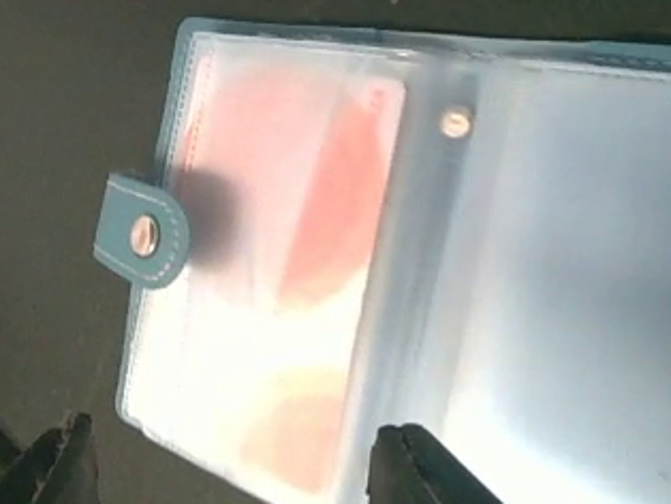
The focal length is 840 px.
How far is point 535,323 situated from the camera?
150mm

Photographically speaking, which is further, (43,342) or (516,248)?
(43,342)

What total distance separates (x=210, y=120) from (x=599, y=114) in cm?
8.3

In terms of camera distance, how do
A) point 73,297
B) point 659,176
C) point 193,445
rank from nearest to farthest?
1. point 659,176
2. point 193,445
3. point 73,297

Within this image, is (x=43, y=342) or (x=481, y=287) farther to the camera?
(x=43, y=342)

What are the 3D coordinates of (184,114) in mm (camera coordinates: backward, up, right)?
(-191, 32, -35)

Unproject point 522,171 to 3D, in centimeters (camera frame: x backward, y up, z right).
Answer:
(-15.1, 1.4, 3.2)

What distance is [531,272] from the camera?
15.0cm

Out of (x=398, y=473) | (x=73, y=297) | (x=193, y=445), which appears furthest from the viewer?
(x=73, y=297)

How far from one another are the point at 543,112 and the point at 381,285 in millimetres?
44

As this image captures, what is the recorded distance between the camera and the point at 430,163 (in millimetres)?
160

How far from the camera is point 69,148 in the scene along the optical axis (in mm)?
231

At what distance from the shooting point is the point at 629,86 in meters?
0.143

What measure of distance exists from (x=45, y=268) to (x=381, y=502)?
17.3 centimetres

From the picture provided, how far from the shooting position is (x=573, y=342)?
14.7 centimetres

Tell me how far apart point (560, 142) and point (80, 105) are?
0.139 metres

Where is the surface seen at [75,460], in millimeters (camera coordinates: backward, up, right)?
(-82, -21, -26)

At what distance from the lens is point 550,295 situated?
0.149 metres

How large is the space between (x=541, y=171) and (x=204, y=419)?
9.1cm

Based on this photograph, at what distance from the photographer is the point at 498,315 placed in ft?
0.503

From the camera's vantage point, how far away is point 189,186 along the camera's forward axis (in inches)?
7.48

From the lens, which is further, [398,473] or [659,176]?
[659,176]
